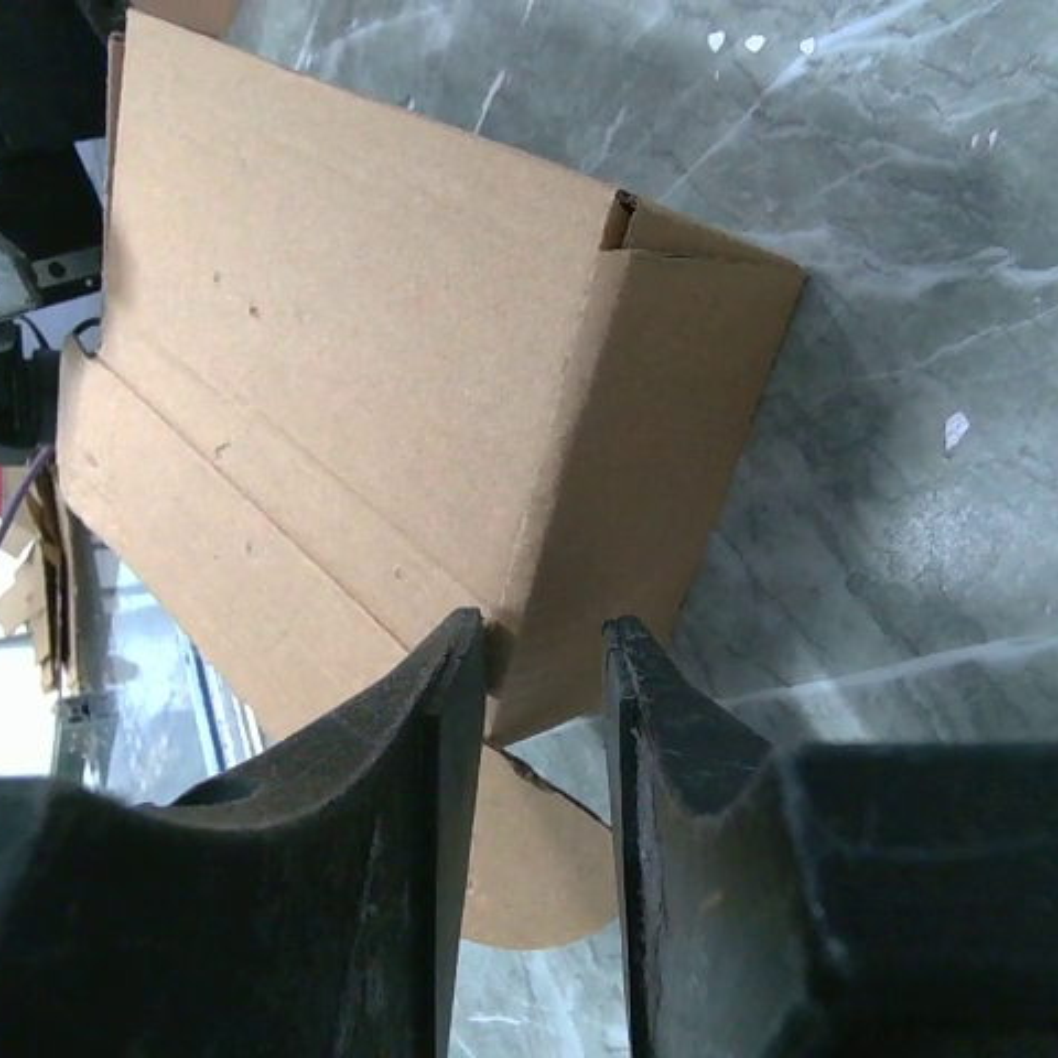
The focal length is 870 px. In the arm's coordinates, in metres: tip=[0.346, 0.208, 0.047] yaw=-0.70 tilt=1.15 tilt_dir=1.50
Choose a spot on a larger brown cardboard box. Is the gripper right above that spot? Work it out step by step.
Larger brown cardboard box: at (417, 373)
Spot straight below the gripper: (565, 620)
Offset right in the image ~ -0.018 m
Offset up in the image ~ 0.043 m
Image right, in the arm's axes = (cos(yaw), sin(yaw)) = (cos(-0.70), sin(-0.70)) = (0.765, -0.644)
Image up, in the arm's axes = (-sin(yaw), cos(yaw)) = (0.644, 0.765)
Move = offset right * image right + offset up * image up = -0.018 * (0.765, -0.644) + 0.043 * (0.644, 0.765) = (0.014, 0.044) m
New position = tip + move = (0.346, 0.208) + (0.014, 0.044) = (0.360, 0.252) m
Length of the move = sqrt(0.014**2 + 0.044**2) = 0.046 m
Lined up (within 0.02 m)? 0.046 >= 0.02, so no
